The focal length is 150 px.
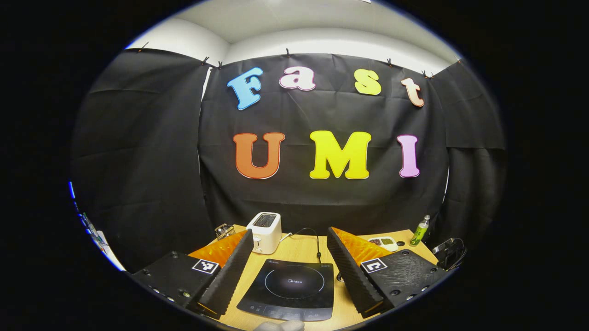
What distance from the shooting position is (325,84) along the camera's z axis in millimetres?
736

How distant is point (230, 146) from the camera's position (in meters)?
0.775

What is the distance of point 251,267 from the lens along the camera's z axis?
427 millimetres

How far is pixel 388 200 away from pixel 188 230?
119.4cm

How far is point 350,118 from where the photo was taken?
2.421 ft

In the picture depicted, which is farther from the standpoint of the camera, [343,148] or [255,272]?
[343,148]

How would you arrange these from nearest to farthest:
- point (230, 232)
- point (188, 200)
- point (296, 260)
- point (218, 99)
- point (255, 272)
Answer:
1. point (255, 272)
2. point (296, 260)
3. point (230, 232)
4. point (188, 200)
5. point (218, 99)

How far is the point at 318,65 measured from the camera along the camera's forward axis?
727 mm

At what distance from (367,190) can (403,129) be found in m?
0.495

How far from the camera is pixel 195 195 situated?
0.714 meters

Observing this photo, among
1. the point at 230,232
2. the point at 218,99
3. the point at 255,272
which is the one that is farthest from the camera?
the point at 218,99

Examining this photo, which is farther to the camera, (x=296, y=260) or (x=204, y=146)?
(x=204, y=146)

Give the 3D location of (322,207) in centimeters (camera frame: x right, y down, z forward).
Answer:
(15.8, 24.5, 76.0)

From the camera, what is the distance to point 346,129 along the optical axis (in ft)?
2.442

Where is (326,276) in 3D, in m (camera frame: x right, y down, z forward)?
(0.112, 0.416, 0.353)

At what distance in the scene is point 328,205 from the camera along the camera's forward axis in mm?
756

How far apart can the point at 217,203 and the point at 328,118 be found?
87.4cm

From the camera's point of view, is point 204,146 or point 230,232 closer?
point 230,232

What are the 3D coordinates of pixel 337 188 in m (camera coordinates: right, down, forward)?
(0.234, 0.126, 0.752)

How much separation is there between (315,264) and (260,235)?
0.813 ft

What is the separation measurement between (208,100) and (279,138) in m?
0.584

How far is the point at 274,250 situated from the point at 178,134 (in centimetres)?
83.2

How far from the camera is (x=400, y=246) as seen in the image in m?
0.480
